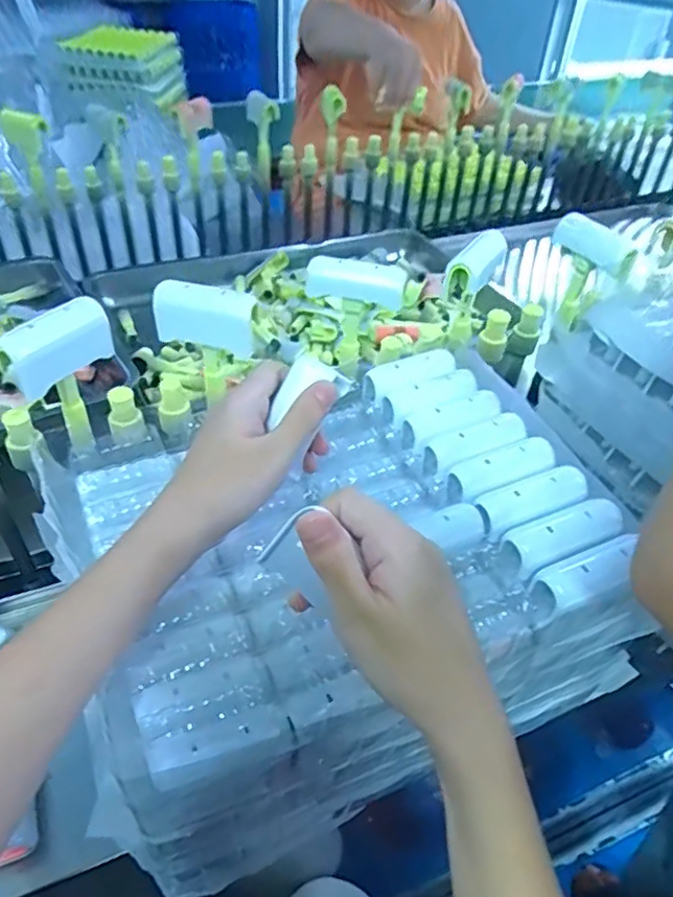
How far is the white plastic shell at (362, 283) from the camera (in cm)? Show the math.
Edge pixels: (305, 274), (404, 291)
True size ≈ 7.6 cm
Size in the image = √((404 - 305)² + (291 - 274)²) = 100 px
Focal length ≈ 610 px
Distance from the camera = focal length × true size / size in the image = 610 × 7.6 / 100 = 46.4 cm
